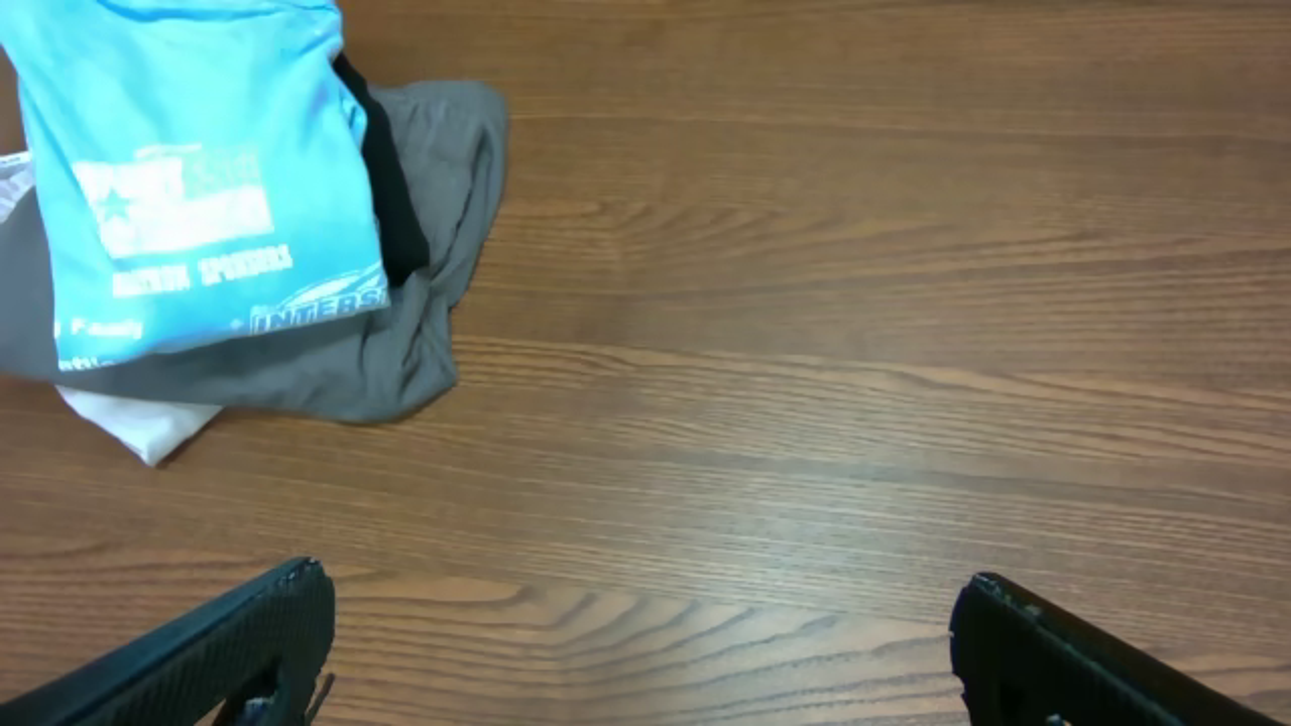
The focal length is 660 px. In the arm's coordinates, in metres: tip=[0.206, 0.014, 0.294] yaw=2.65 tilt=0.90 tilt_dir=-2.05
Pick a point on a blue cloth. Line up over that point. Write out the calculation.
Blue cloth: at (194, 122)
Spot straight below the gripper: (653, 653)
Error right in the picture: about -0.247 m
Error up in the picture: about 0.259 m
Picture right, in the arm's axes = (cos(yaw), sin(yaw)) = (cos(2.65), sin(2.65)) = (-0.882, 0.472)
Picture up, in the arm's axes = (-sin(yaw), cos(yaw)) = (-0.472, -0.882)
Move = error right * picture right + error up * picture up = -0.247 * (-0.882, 0.472) + 0.259 * (-0.472, -0.882) = (0.096, -0.345) m
New position = tip + move = (0.206, 0.014) + (0.096, -0.345) = (0.302, -0.331) m
Length of the move = sqrt(0.096^2 + (-0.345)^2) = 0.358 m
Lined up to begin with (within 0.02 m)? 0.358 >= 0.02, so no
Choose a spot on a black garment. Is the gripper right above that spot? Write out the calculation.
Black garment: at (406, 251)
Spot straight below the gripper: (653, 653)
Error right in the picture: about -0.156 m
Error up in the picture: about 0.232 m
Picture right, in the arm's axes = (cos(yaw), sin(yaw)) = (cos(2.65), sin(2.65)) = (-0.882, 0.472)
Picture up, in the arm's axes = (-sin(yaw), cos(yaw)) = (-0.472, -0.882)
Move = error right * picture right + error up * picture up = -0.156 * (-0.882, 0.472) + 0.232 * (-0.472, -0.882) = (0.028, -0.278) m
New position = tip + move = (0.206, 0.014) + (0.028, -0.278) = (0.234, -0.264) m
Length of the move = sqrt(0.028^2 + (-0.278)^2) = 0.279 m
Lined up (within 0.02 m)? 0.279 >= 0.02, so no
